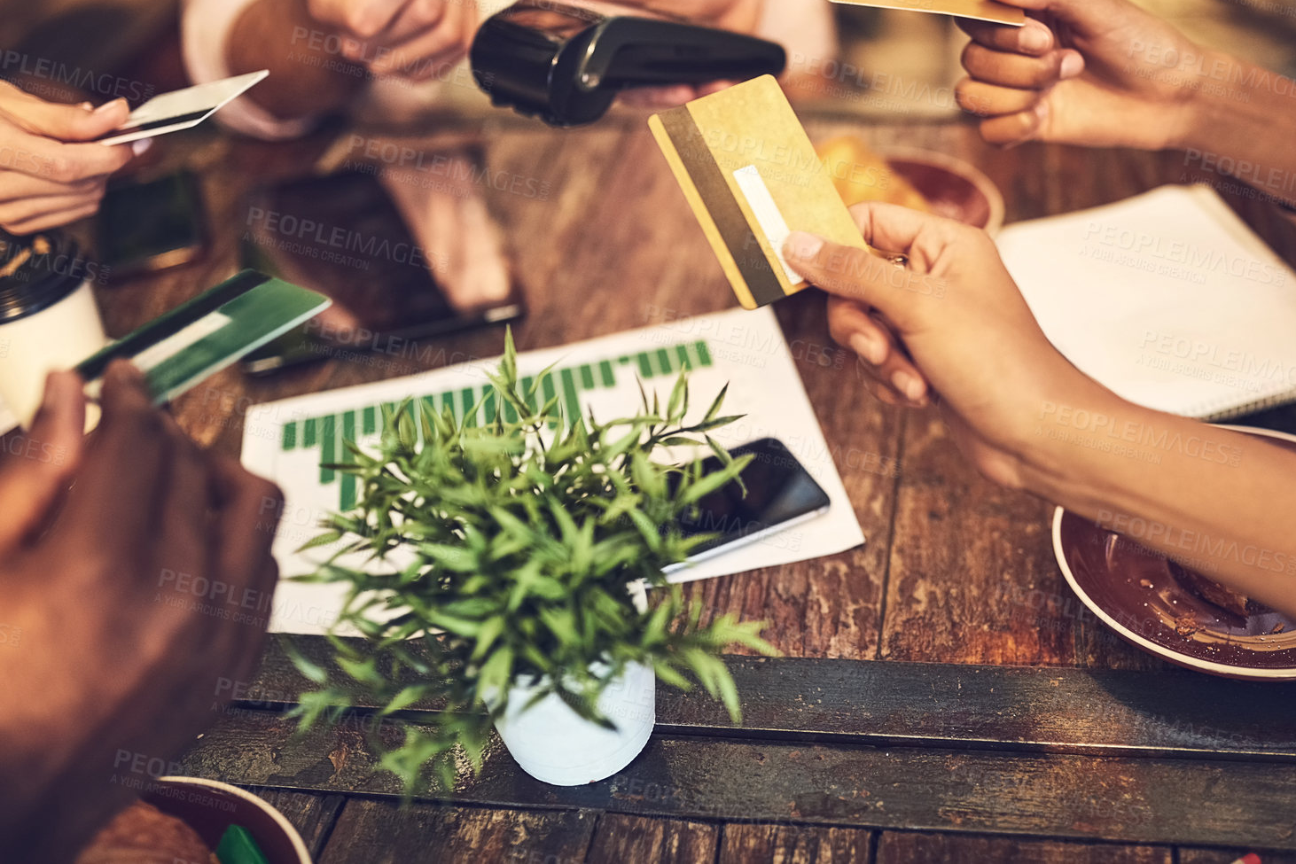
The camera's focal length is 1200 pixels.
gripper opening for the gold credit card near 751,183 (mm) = 51
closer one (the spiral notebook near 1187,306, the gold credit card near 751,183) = gold credit card
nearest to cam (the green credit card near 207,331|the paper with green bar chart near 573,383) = green credit card
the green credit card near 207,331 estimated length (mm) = 84
